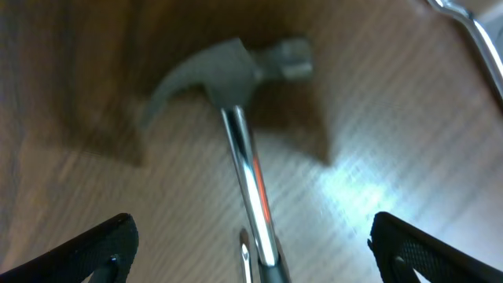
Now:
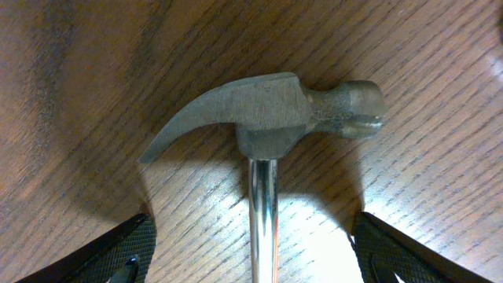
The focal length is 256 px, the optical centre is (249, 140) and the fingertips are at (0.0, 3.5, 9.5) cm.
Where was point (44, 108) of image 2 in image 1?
[65, 106]
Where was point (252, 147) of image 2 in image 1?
[218, 100]
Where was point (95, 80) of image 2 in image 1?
[97, 76]
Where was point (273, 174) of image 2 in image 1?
[242, 122]
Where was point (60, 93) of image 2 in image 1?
[74, 91]
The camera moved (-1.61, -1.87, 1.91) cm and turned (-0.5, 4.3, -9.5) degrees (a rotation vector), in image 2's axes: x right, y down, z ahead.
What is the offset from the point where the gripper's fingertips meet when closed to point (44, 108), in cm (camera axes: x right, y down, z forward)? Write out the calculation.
Match in image 1: (65, 106)
Lens distortion: small
Corrected for the turn = (65, 106) rotated by (0.5, -4.3, 9.5) degrees = (43, 68)
Shift in y = 68 - 108 = -40 px
Pixels from centre = 68 - 140 = -72 px
Depth = (focal length * move down - pixels from centre * move ahead) / shift = (256 * (-1.87) - (-72) * 1.91) / (-40) = (-478.72 - (-137.52)) / (-40) = -341.2 / (-40) = 8.5 cm
Right of the camera = (x - centre x) * depth / focal length = (44 - 249) * 8.5 / 256 = -6.8 cm
Down from the camera = (y - centre y) * depth / focal length = (108 - 140) * 8.5 / 256 = -1.1 cm
From the fingertips = (right, down, depth) - fingertips = (-6.8, -1.1, 8.5) - (0.0, 3.5, 9.5) = (-6.8, -4.6, -1.0) cm
If I closed now, would that point be between the fingertips? no
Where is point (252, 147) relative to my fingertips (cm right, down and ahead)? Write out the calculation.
Match in image 1: (218, 100)
Lens distortion: small
Corrected for the turn = (218, 100) rotated by (0.5, -4.3, 9.5) degrees = (206, 91)
Shift in y = 91 - 147 = -56 px
Pixels from centre = 91 - 140 = -49 px
Depth = (focal length * move down - pixels from centre * move ahead) / shift = (256 * (-1.87) - (-49) * 1.91) / (-56) = (-478.72 - (-93.59)) / (-56) = -385.13 / (-56) = 6.9 cm
Right of the camera = (x - centre x) * depth / focal length = (252 - 249) * 6.9 / 256 = 0.1 cm
Down from the camera = (y - centre y) * depth / focal length = (147 - 140) * 6.9 / 256 = 0.2 cm
From the fingertips = (right, down, depth) - fingertips = (0.1, 0.2, 6.9) - (0.0, 3.5, 9.5) = (0.1, -3.3, -2.6) cm
If I closed now, would that point be between the fingertips? no
